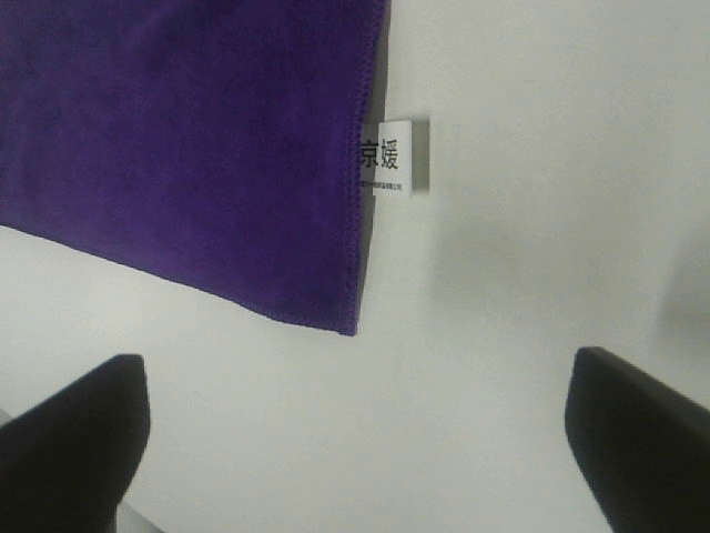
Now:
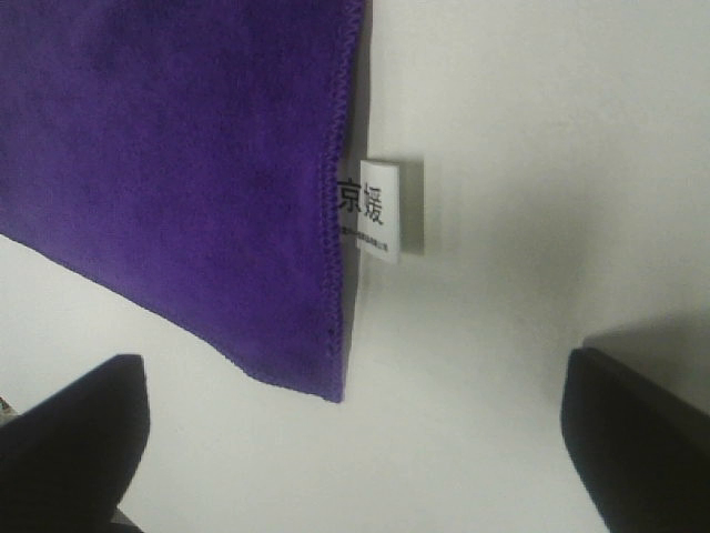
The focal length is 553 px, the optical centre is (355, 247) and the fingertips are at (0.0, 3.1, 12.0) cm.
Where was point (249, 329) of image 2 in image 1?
[272, 279]
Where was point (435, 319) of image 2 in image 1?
[437, 246]
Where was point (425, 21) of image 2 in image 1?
[432, 14]
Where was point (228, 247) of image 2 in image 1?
[257, 211]
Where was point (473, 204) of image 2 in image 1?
[473, 149]
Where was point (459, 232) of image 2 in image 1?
[461, 171]
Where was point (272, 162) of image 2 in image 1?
[303, 132]
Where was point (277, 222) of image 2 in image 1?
[305, 182]
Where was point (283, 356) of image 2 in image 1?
[304, 297]
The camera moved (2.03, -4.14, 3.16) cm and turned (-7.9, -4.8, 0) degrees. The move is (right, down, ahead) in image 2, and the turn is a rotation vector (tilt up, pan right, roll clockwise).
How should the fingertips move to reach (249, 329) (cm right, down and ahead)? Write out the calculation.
Match in image 1: (272, 279)
Lens distortion: small
Corrected for the turn = (272, 279) rotated by (7.9, 4.8, 0) degrees = (319, 203)
Disparity in y = 203 - 329 = -126 px
Pixels from centre = 203 - 247 = -44 px
Depth = (focal length * move down - pixels from centre * move ahead) / disparity = (553 * (-4.14) - (-44) * 3.16) / (-126) = (-2289.42 - (-139.04)) / (-126) = -2150.38 / (-126) = 17.1 cm
Right of the camera = (x - centre x) * depth / focal length = (249 - 355) * 17.1 / 553 = -3.3 cm
Down from the camera = (y - centre y) * depth / focal length = (329 - 247) * 17.1 / 553 = 2.5 cm
From the fingertips = (right, down, depth) - fingertips = (-3.3, 2.5, 17.1) - (0.0, 3.1, 12.0) = (-3.3, -0.6, 5.1) cm
Would the fingertips close on that exact spot? no
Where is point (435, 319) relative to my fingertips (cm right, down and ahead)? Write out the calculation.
Match in image 1: (437, 246)
Lens distortion: small
Corrected for the turn = (437, 246) rotated by (7.9, 4.8, 0) degrees = (486, 169)
Disparity in y = 169 - 319 = -150 px
Pixels from centre = 169 - 247 = -78 px
Depth = (focal length * move down - pixels from centre * move ahead) / disparity = (553 * (-4.14) - (-78) * 3.16) / (-150) = (-2289.42 - (-246.48)) / (-150) = -2042.94 / (-150) = 13.6 cm
Right of the camera = (x - centre x) * depth / focal length = (435 - 355) * 13.6 / 553 = 2.0 cm
Down from the camera = (y - centre y) * depth / focal length = (319 - 247) * 13.6 / 553 = 1.8 cm
From the fingertips = (right, down, depth) - fingertips = (2.0, 1.8, 13.6) - (0.0, 3.1, 12.0) = (2.0, -1.3, 1.6) cm
Would the fingertips close on that exact spot? no
